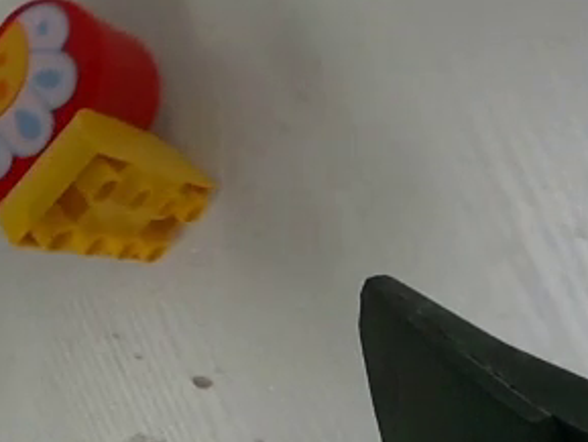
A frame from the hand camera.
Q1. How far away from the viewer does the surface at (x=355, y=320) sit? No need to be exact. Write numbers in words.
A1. Twenty-three centimetres

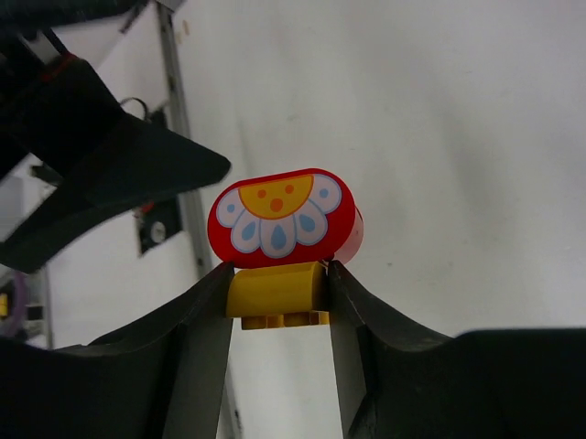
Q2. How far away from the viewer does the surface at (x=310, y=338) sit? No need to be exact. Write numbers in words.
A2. Thirty-four centimetres

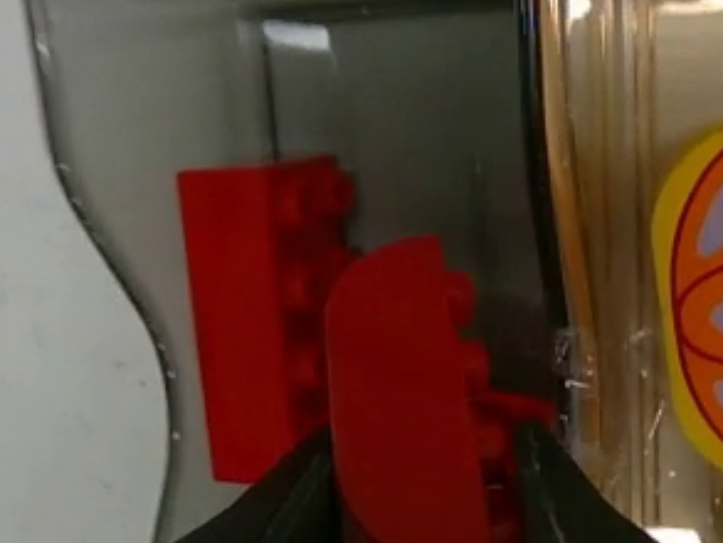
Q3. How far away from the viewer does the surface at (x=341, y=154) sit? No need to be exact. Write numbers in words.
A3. Twenty-one centimetres

